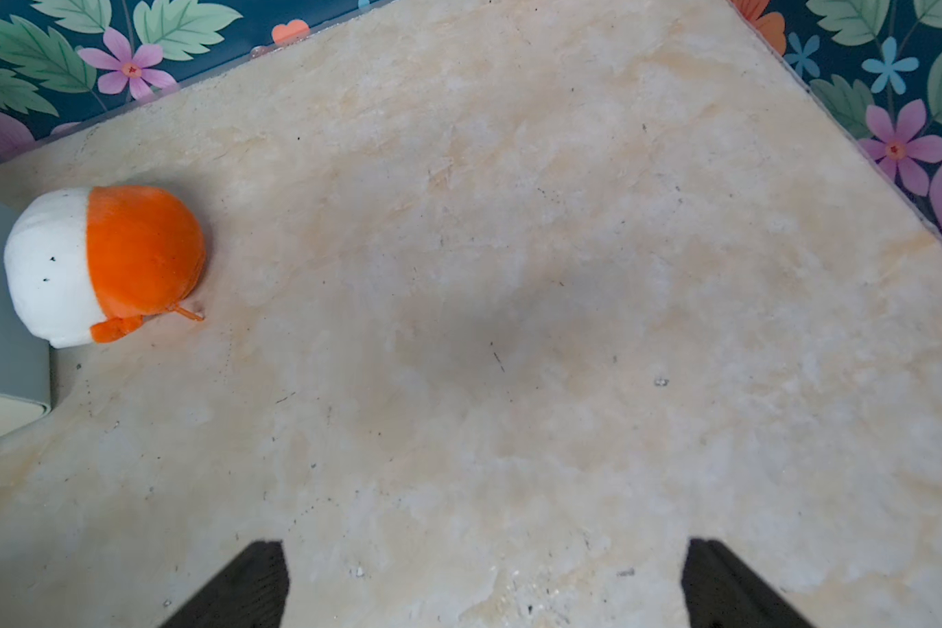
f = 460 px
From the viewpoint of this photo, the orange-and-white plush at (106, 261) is 9.9 inches away.
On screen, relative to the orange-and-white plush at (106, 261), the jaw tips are lower.
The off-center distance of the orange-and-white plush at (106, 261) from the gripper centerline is 7.7 inches left.
